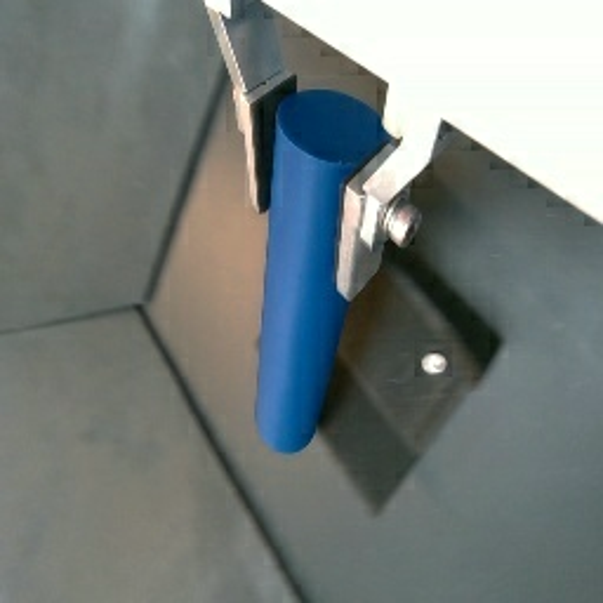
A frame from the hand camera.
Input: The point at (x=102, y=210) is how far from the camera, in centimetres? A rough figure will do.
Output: 36
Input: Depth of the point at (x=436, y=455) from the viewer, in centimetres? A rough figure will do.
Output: 24
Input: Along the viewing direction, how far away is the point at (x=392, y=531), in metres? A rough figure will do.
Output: 0.26
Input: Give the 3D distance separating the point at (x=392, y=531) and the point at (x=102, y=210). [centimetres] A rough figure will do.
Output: 34
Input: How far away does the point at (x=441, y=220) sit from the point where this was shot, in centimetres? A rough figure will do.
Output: 23
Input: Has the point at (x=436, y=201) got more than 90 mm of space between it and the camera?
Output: yes
